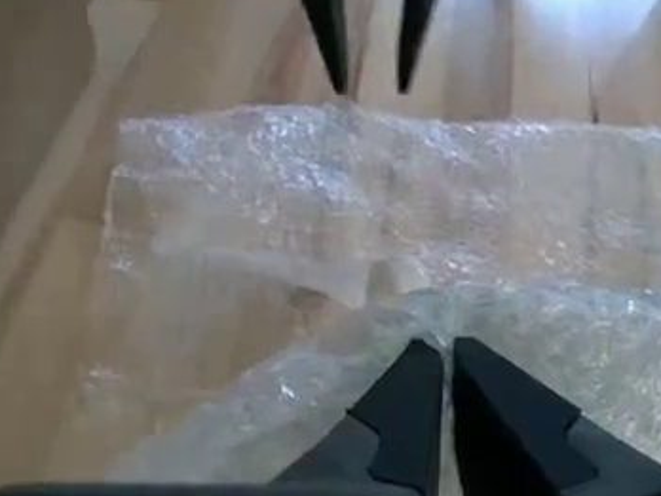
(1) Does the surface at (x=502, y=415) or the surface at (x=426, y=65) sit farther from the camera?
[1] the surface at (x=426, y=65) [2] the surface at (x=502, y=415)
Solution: 1
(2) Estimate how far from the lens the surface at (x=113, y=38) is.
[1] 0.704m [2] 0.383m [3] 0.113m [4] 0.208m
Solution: 2
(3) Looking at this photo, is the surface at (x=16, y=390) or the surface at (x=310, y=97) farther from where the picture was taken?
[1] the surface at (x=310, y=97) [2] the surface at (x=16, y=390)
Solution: 1
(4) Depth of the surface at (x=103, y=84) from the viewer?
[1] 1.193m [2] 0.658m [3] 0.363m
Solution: 3
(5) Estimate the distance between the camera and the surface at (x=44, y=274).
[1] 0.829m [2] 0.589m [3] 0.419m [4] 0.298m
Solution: 4
